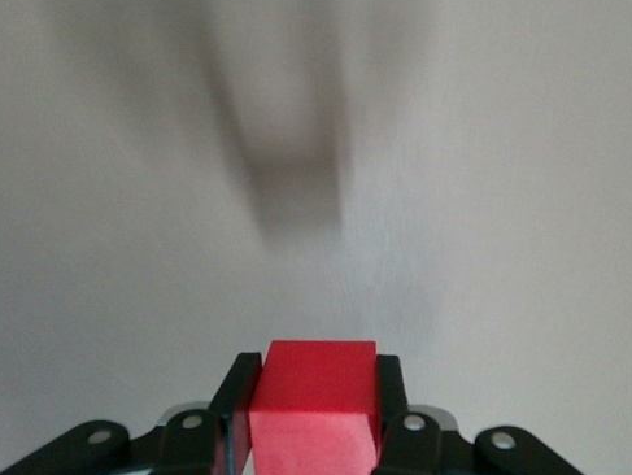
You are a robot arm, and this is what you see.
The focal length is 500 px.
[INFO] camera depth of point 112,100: 19cm
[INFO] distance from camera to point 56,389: 26cm
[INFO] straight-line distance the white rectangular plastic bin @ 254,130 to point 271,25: no white rectangular plastic bin in view
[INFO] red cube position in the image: 314,419
